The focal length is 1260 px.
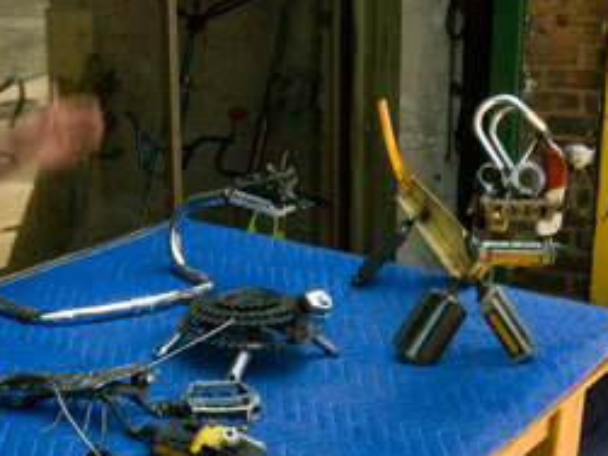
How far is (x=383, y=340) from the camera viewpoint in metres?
2.32

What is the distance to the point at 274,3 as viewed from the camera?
17.2 ft

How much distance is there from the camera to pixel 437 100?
4989 mm

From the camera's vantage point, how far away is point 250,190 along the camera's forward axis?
264cm

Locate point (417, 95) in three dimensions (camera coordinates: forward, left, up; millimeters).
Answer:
(4988, -425, 501)

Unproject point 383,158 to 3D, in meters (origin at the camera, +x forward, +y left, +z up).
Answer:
(5.13, -0.31, 0.27)

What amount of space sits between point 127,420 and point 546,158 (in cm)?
95

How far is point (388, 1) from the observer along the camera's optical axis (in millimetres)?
4952

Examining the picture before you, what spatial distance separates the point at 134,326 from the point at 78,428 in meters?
0.50

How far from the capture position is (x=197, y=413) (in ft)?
6.06

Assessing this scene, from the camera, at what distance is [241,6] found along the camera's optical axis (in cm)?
531

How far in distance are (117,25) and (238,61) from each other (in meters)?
0.74

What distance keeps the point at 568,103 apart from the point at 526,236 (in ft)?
8.01

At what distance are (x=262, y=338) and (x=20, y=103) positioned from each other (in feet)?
8.39

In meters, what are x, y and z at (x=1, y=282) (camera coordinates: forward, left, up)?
(2.64, 0.65, -0.11)

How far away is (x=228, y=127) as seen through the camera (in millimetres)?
5453

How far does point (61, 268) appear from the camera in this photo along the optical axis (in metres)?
2.74

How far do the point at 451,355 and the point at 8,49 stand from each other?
8.68 ft
